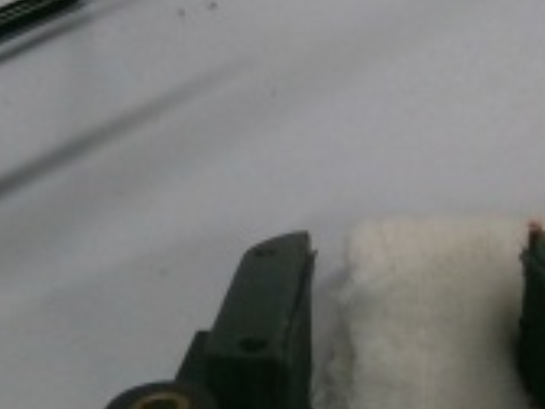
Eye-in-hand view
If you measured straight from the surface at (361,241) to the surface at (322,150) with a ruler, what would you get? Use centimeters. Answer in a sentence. The real-world distance between the surface at (361,241) and the surface at (322,150) is approximately 3.4 cm.
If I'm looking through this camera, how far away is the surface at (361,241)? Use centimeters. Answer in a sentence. The distance between the lens and the surface at (361,241) is 9.6 cm.
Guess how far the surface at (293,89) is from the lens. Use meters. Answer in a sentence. The surface at (293,89) lies at roughly 0.132 m from the camera.
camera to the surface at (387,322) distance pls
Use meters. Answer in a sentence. Measured from the camera, the surface at (387,322) is 0.089 m away.
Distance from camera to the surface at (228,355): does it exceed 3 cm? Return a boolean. True
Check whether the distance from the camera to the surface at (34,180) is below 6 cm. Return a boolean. False
